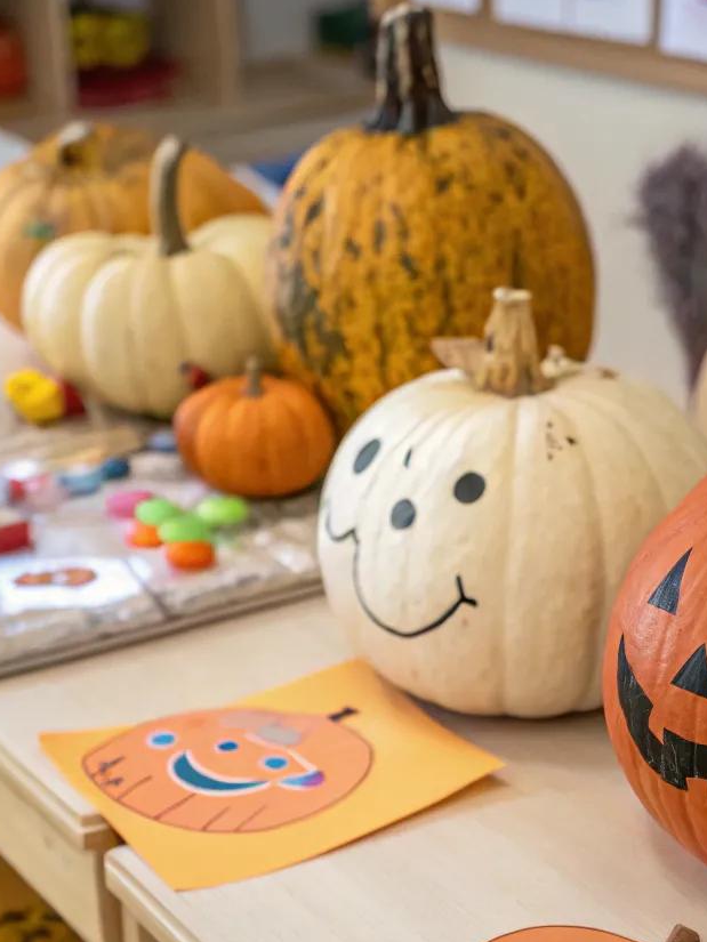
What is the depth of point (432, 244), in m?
1.351
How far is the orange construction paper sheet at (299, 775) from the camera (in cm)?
102.6
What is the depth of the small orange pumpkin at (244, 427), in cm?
139.1
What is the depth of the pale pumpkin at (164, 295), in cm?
148.8
